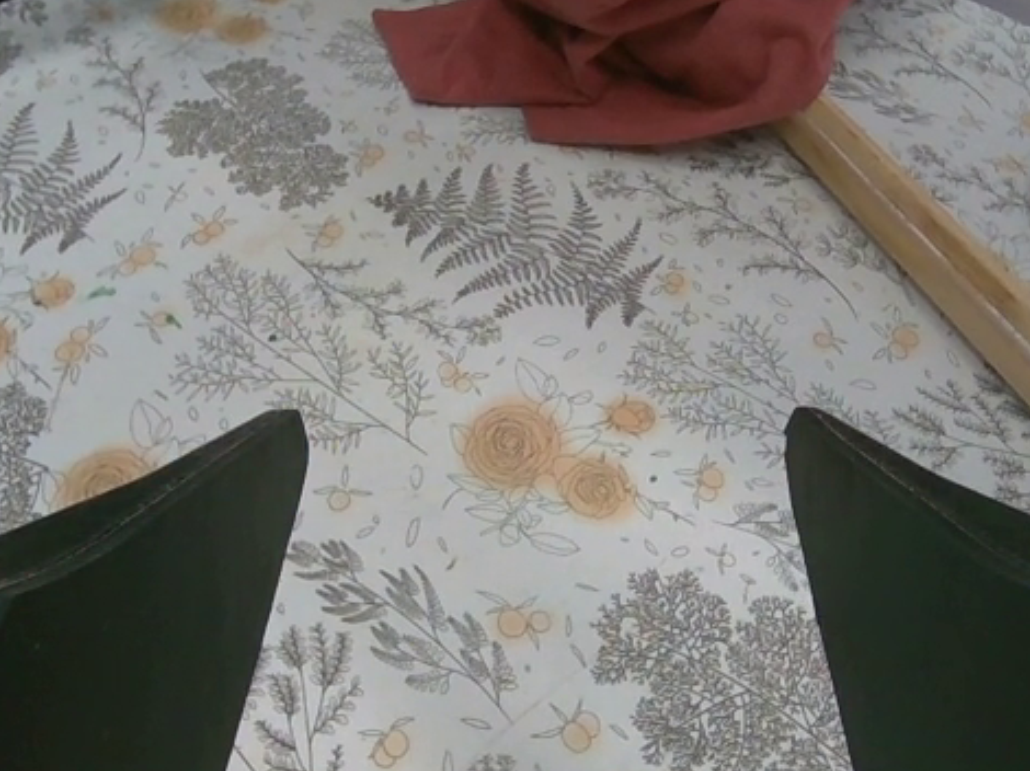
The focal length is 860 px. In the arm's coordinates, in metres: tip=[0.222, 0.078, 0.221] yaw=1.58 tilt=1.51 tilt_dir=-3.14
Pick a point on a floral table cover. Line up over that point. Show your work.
Floral table cover: pixel (158, 209)
Spot straight below the gripper: (522, 708)
Error right in the picture ≈ -0.197 m
Error up in the picture ≈ 0.240 m
Picture right, in the arm's axes = (cos(yaw), sin(yaw)) = (cos(1.58), sin(1.58)) = (-0.009, 1.000)
Picture up, in the arm's axes = (-sin(yaw), cos(yaw)) = (-1.000, -0.009)
Move = error right · picture right + error up · picture up = -0.197 · (-0.009, 1.000) + 0.240 · (-1.000, -0.009) = (-0.238, -0.199) m
Target = tip + move = (0.222, 0.078) + (-0.238, -0.199) = (-0.016, -0.121) m
Distance to move = √((-0.238)² + (-0.199)²) = 0.310 m
Lined up before moving (within 0.02 m)? 0.310 ≥ 0.02, so no
